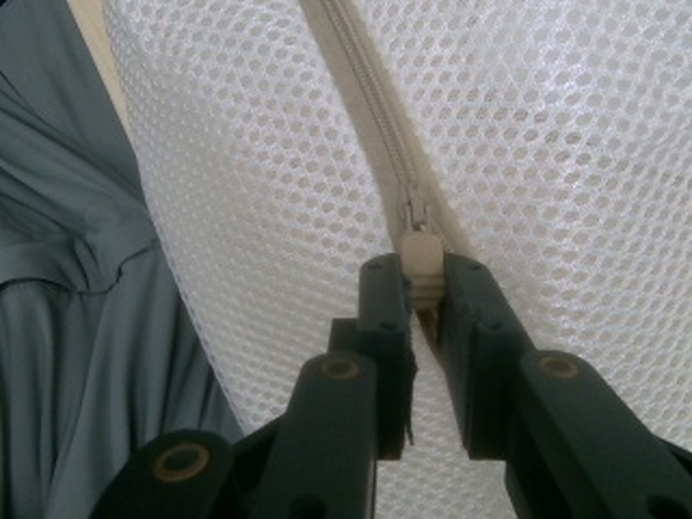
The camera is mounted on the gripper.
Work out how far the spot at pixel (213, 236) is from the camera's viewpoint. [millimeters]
135 mm
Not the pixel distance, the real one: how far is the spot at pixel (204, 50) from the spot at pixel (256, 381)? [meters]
0.084 m
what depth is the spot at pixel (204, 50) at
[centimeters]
10.4 cm
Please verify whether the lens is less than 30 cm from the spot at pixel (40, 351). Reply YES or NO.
YES
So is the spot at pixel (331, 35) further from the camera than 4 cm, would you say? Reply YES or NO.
YES
